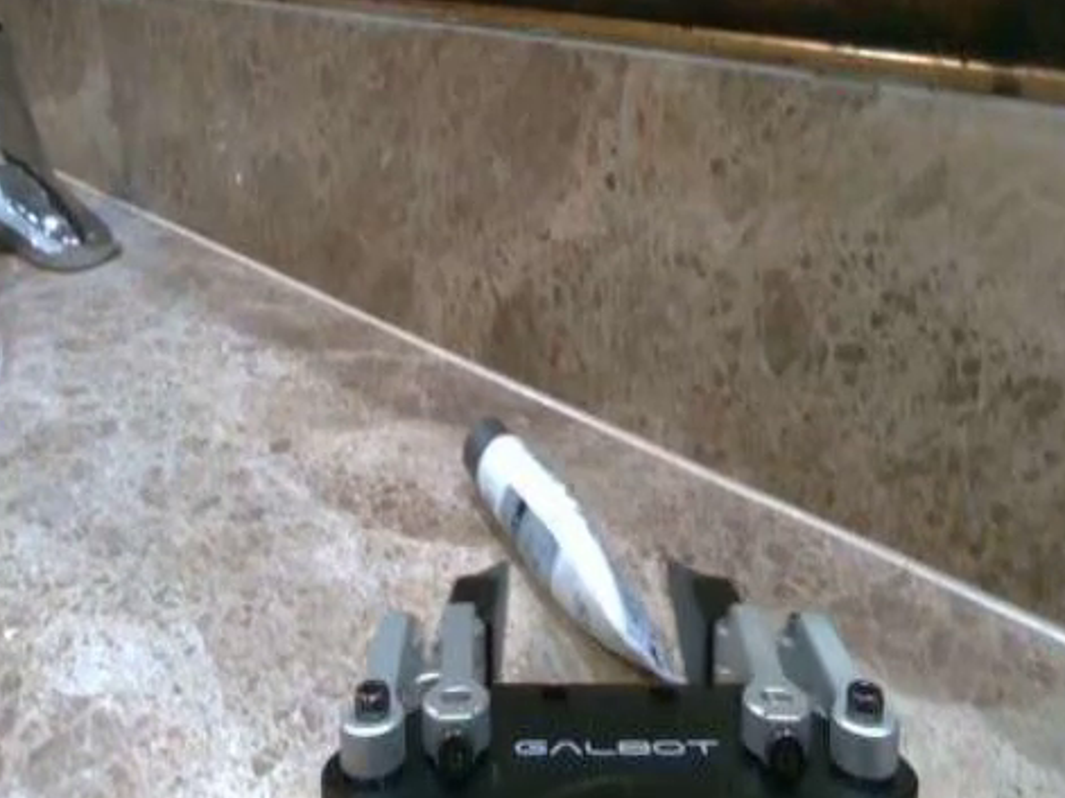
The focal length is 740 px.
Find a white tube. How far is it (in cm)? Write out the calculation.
Location: (555, 541)
Edges: (537, 585), (601, 537)
Apparent size = sqrt((601 - 537)^2 + (585 - 537)^2) = 80 px
Physical size ≈ 2.6 cm
Depth = focal length * physical size / apparent size = 740 * 2.6 / 80 = 24.1 cm
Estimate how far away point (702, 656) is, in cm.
17.0
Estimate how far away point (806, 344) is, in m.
0.268
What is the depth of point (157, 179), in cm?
52.7
